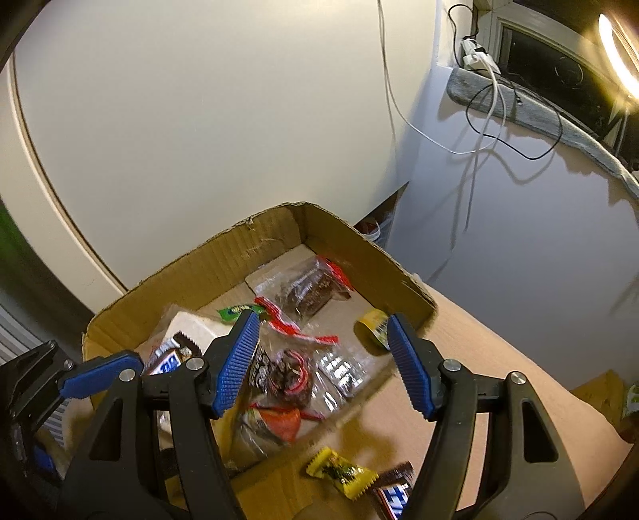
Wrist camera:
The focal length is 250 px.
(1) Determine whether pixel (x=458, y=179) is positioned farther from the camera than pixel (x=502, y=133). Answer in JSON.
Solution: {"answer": true}
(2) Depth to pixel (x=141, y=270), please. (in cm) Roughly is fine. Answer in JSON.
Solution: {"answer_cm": 19}
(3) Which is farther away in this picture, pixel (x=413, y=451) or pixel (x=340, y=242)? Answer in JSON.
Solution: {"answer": "pixel (x=340, y=242)"}
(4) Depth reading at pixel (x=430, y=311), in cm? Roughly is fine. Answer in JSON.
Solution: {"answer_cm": 16}
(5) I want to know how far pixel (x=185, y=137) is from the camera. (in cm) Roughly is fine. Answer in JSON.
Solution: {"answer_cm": 16}
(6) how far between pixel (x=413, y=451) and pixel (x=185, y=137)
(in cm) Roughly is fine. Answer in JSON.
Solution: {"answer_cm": 31}
